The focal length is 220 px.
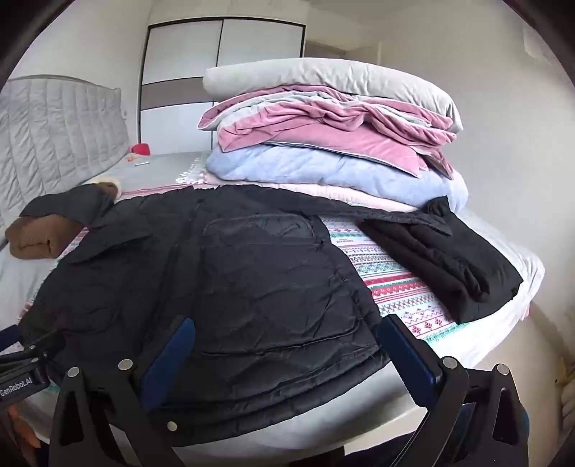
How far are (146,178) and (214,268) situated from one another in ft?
2.802

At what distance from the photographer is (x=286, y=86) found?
1.890 ft

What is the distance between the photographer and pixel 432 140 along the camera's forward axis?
0.519 metres

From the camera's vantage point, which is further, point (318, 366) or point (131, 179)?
point (131, 179)

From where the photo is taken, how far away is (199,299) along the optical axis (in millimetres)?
276

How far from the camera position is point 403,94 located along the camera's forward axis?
499 mm

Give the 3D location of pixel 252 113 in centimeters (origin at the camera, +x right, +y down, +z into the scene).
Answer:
(-11.4, -44.3, 60.6)

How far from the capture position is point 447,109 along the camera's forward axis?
1.577 feet

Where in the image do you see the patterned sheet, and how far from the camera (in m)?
[395,287], 0.370 m

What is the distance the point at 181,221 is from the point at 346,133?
1.755 ft

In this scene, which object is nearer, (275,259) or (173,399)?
(173,399)

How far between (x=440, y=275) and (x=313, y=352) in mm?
269

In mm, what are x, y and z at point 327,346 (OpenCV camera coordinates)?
(47, 111, 241)

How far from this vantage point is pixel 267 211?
0.502m

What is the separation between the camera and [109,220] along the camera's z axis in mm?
443

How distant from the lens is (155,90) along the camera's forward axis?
157.2 centimetres

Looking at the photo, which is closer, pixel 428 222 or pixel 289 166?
pixel 428 222

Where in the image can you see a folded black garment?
[442, 259]

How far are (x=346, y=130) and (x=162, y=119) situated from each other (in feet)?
7.209
